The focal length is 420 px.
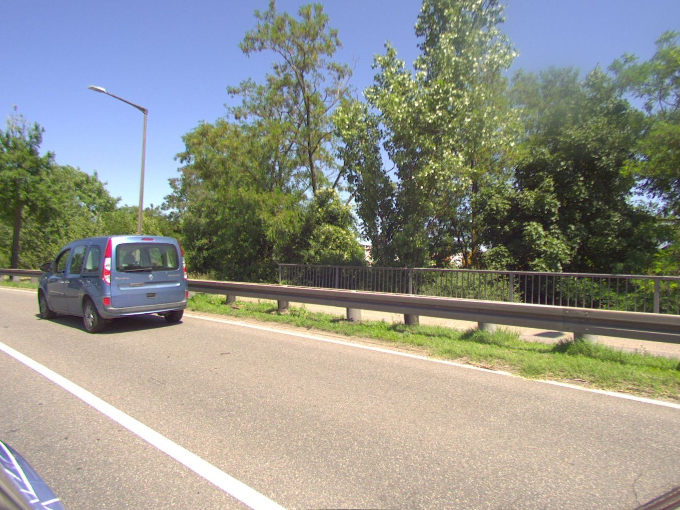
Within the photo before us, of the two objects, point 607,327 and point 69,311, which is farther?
point 69,311

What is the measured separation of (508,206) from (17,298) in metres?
15.8

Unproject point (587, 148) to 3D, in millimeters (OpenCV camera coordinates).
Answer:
(6583, -2741, 11103)

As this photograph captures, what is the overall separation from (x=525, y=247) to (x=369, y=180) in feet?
16.2

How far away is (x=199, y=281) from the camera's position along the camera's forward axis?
8.25 meters

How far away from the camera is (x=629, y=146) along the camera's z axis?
11876 millimetres

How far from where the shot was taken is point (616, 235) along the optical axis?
11.0 meters

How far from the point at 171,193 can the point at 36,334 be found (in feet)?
95.6

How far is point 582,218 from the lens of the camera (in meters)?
12.6

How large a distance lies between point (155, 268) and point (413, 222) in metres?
6.00

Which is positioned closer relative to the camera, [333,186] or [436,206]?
[436,206]

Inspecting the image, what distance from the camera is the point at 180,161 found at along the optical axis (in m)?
37.2

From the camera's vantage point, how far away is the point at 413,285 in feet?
36.3

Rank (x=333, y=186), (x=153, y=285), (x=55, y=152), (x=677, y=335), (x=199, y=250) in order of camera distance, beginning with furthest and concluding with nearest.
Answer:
(x=55, y=152), (x=333, y=186), (x=199, y=250), (x=153, y=285), (x=677, y=335)

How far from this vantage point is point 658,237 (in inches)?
403

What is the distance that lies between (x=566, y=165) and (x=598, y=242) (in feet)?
7.14

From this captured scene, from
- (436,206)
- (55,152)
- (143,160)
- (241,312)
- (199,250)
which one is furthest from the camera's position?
(55,152)

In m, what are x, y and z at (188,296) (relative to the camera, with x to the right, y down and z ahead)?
(-2.80, 0.75, 7.92)

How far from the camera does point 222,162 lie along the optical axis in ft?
43.0

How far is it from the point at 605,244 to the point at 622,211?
1.20 m

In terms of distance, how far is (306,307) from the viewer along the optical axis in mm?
9608

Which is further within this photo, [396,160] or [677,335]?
[396,160]

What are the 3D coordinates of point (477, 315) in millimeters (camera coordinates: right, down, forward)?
(1994, 850, 6076)
